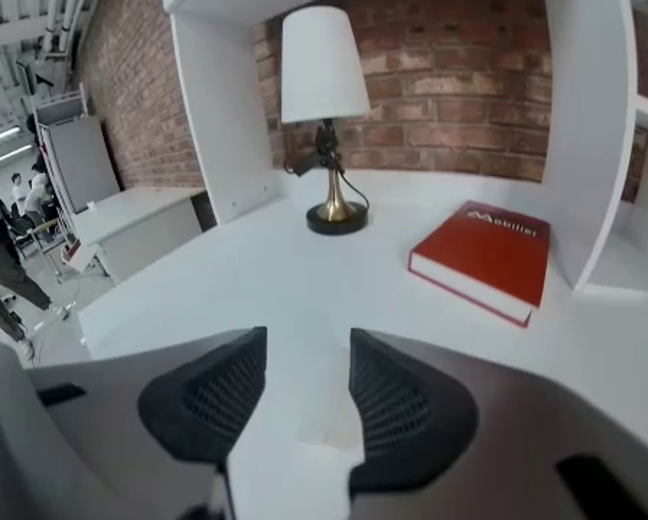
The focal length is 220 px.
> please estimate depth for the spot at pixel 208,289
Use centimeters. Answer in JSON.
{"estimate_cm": 32.2}
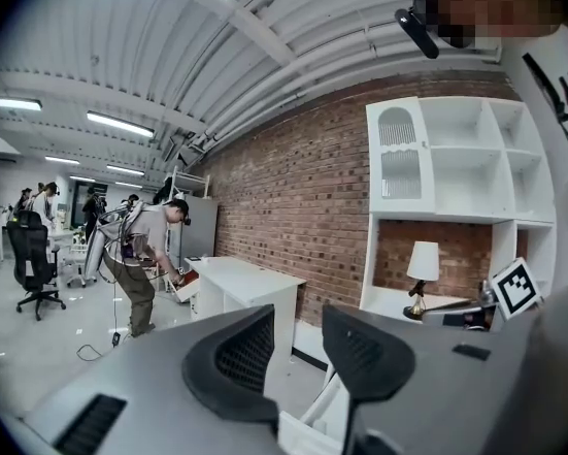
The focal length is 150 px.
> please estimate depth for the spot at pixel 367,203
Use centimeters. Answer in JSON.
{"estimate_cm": 98.4}
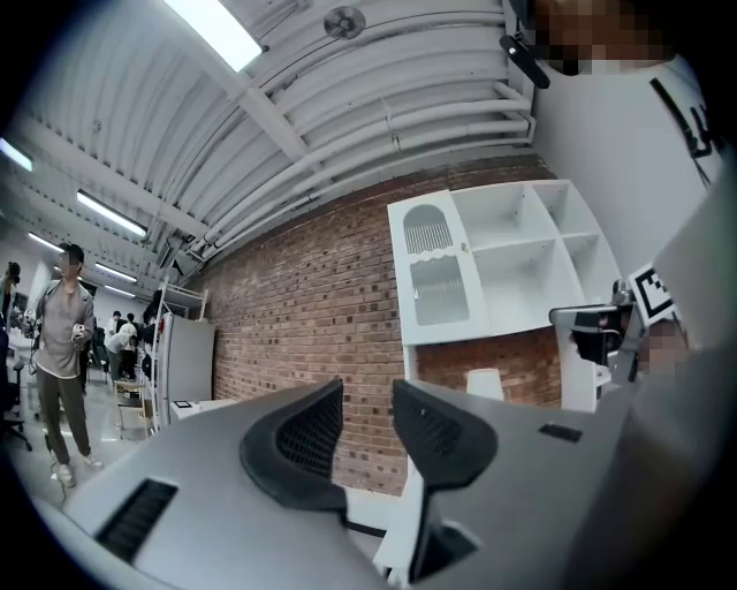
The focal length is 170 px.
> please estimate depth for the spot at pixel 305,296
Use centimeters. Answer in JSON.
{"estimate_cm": 126.1}
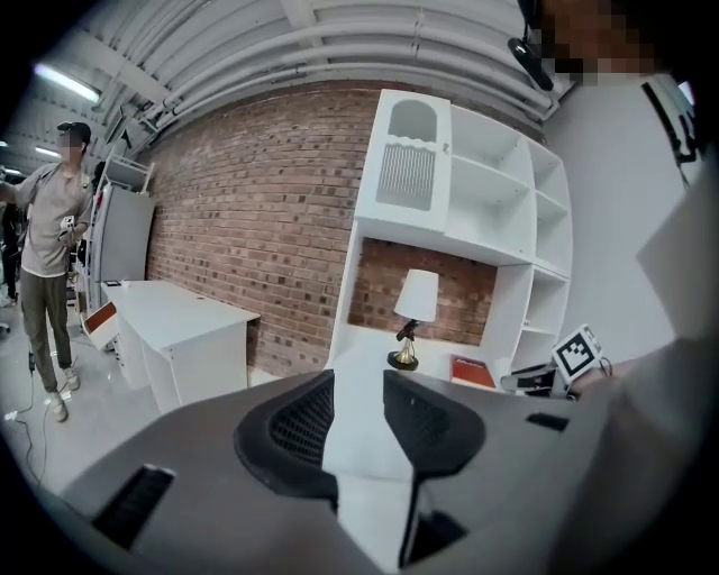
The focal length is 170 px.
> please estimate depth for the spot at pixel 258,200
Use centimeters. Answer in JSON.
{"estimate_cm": 89.9}
